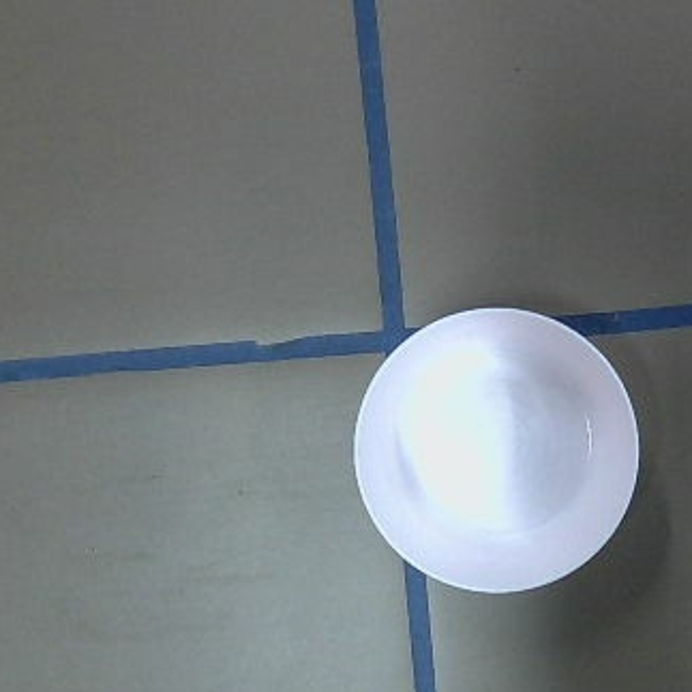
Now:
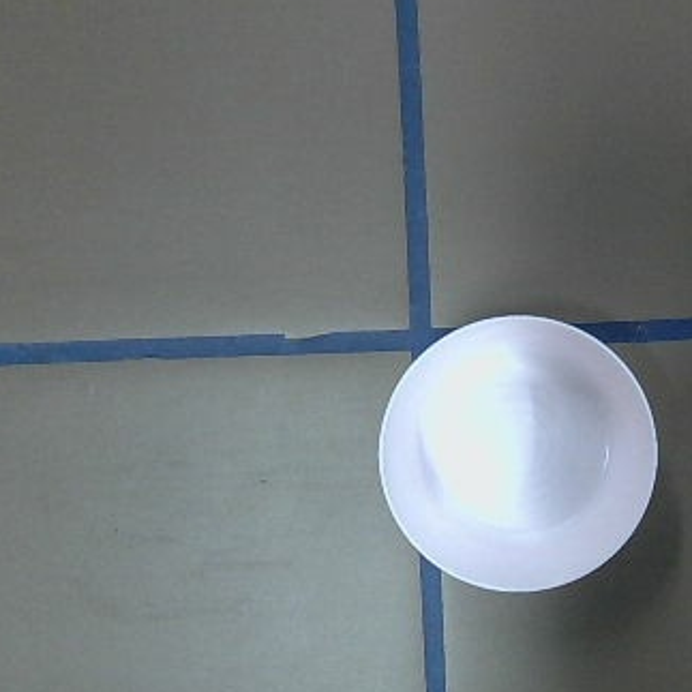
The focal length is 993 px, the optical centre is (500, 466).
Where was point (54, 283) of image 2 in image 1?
[21, 300]
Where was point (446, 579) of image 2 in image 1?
[431, 584]
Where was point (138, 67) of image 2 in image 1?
[97, 78]
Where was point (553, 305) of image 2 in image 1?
[527, 297]
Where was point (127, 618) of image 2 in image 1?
[107, 638]
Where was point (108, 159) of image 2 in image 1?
[70, 172]
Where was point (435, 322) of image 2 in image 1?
[409, 321]
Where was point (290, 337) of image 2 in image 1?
[262, 343]
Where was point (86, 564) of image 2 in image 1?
[63, 585]
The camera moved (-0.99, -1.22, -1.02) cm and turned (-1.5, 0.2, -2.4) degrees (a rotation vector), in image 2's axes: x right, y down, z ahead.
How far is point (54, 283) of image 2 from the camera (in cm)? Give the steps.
Match in image 1: (21, 300)
Lens distortion: small
With the camera's turn undone = (21, 300) rotated by (1.5, -0.2, 2.4) degrees = (22, 253)
Disparity in x = 22 − 54 = -32 px
Pixels from centre = 22 − 500 = -478 px
Depth = (focal length × move right − pixels from centre × move ahead) ÷ disparity = (993 × (-0.99) − (-478) × (-1.02)) ÷ (-32) = (-983.07 − 487.56) ÷ (-32) = -1470.63 ÷ (-32) = 46.0 cm
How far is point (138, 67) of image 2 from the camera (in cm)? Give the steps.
Match in image 1: (97, 78)
Lens distortion: small
With the camera's turn undone = (97, 78) rotated by (1.5, -0.2, 2.4) degrees = (106, 30)
Disparity in y = 30 − 67 = -37 px
Pixels from centre = 30 − 466 = -436 px
Depth = (focal length × move down − pixels from centre × move ahead) ÷ disparity = (993 × (-1.22) − (-436) × (-1.02)) ÷ (-37) = (-1211.46 − 444.72) ÷ (-37) = -1656.18 ÷ (-37) = 44.8 cm
